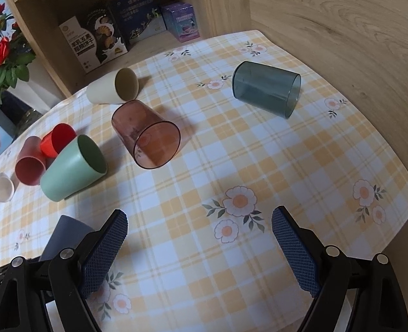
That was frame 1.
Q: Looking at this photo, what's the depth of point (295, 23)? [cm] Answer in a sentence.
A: From the lens, point (295, 23) is about 29.8 cm away.
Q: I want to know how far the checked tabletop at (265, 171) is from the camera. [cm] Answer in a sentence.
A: The camera sees the checked tabletop at (265, 171) at a depth of 24.0 cm.
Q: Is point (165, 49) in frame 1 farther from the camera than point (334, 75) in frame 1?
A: yes
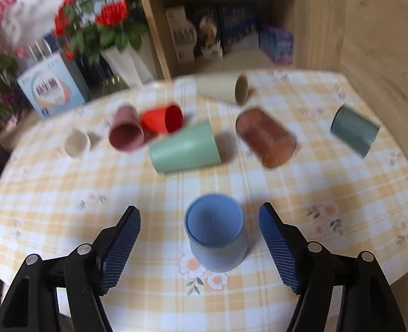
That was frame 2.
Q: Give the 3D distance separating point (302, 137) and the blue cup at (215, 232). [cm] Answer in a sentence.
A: Point (302, 137) and the blue cup at (215, 232) sit about 28.0 cm from each other.
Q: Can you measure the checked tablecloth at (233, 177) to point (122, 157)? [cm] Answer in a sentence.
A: The Euclidean distance from the checked tablecloth at (233, 177) to point (122, 157) measures 22.3 cm.
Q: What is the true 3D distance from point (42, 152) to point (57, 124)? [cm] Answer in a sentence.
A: The straight-line distance between point (42, 152) and point (57, 124) is 12.3 cm.
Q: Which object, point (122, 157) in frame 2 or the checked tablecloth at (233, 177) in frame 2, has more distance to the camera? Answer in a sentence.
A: Of the two, point (122, 157) in frame 2 and the checked tablecloth at (233, 177) in frame 2, the farther is point (122, 157) in frame 2.
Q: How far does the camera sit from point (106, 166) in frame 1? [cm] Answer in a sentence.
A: Looking through the camera, point (106, 166) in frame 1 is about 28.3 cm away.
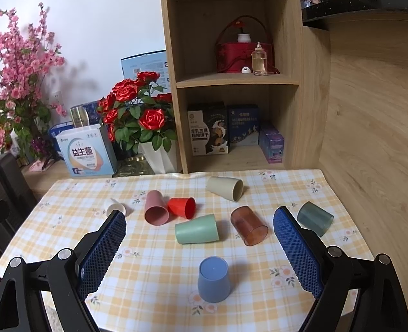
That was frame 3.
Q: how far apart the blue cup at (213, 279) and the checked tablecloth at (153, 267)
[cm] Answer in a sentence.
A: The segment joining the blue cup at (213, 279) and the checked tablecloth at (153, 267) has a length of 19.9 cm.
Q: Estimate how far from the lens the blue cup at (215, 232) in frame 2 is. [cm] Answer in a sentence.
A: The blue cup at (215, 232) in frame 2 sits 16.0 cm from the camera.
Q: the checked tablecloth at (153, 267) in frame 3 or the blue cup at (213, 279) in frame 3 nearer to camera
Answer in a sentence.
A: Of the checked tablecloth at (153, 267) in frame 3 and the blue cup at (213, 279) in frame 3, the shallower in depth is the blue cup.
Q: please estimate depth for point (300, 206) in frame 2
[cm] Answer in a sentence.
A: The range from the camera to point (300, 206) in frame 2 is 26.6 cm.
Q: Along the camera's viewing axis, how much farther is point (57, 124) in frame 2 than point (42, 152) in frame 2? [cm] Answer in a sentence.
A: From the camera, point (57, 124) in frame 2 is more distant than point (42, 152) in frame 2 by 7.6 cm.
